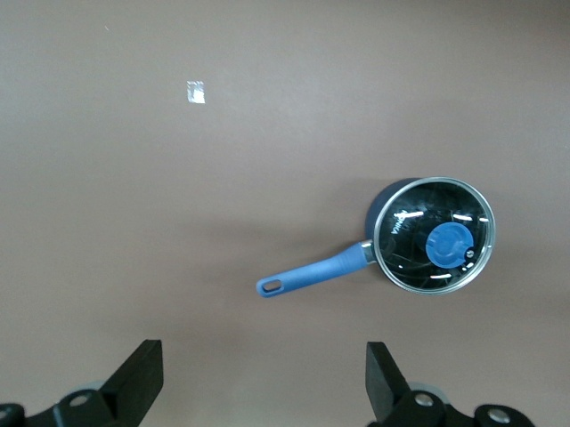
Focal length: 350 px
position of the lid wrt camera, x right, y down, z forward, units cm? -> 18.6, 1.8, 43.8
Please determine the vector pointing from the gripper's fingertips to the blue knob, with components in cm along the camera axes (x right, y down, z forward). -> 21.7, -2.8, 27.7
